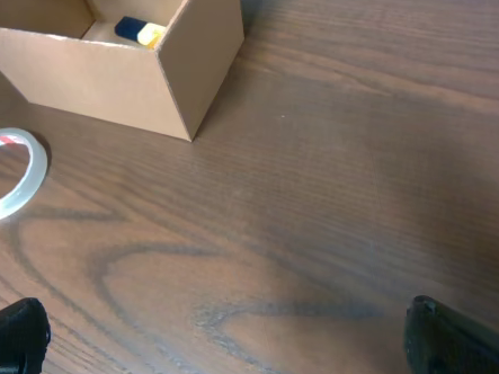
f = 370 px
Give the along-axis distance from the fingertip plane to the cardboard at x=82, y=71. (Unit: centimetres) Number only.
22.5
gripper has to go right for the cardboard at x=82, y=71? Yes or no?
no
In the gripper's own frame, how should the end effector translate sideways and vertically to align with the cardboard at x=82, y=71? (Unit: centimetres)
11.1 to the left, 4.0 up
